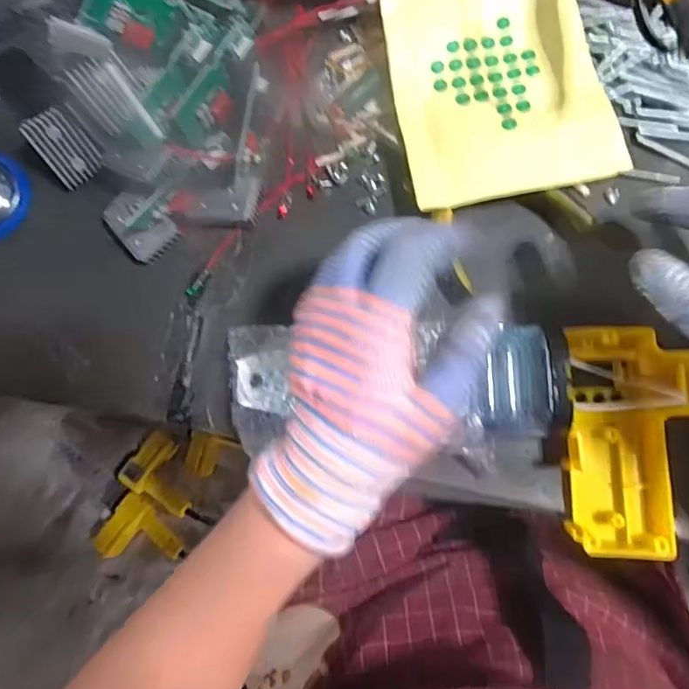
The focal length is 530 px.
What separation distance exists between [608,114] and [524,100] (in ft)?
0.169

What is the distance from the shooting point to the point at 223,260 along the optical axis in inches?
13.53

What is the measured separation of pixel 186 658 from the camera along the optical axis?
261 mm

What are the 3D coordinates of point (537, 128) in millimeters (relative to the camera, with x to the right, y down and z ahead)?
(121, -136, 318)

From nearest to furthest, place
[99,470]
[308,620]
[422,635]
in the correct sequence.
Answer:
1. [422,635]
2. [308,620]
3. [99,470]

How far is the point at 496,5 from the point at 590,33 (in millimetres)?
65

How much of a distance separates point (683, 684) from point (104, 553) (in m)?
1.011

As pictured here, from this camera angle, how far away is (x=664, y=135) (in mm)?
324

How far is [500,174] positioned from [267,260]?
0.157 meters

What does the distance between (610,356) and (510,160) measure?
13.1 cm

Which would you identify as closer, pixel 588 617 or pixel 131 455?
pixel 588 617

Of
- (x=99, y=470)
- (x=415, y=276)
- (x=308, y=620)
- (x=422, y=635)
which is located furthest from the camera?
(x=99, y=470)

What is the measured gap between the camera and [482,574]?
386mm

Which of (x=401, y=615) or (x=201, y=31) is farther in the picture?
(x=401, y=615)

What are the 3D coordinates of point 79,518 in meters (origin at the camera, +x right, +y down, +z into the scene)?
(-0.551, 0.353, 1.153)

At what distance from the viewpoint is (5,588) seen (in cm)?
121.8

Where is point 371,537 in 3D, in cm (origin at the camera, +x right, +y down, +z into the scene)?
(2.0, 13.7, 39.9)

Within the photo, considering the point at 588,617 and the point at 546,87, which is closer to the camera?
the point at 546,87

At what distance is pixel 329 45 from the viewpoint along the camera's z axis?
1.153ft

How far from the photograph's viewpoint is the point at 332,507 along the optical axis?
234 mm

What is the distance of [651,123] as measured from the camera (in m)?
0.325

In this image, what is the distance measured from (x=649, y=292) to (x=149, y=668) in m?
0.288

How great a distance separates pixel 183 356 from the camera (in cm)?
34.3
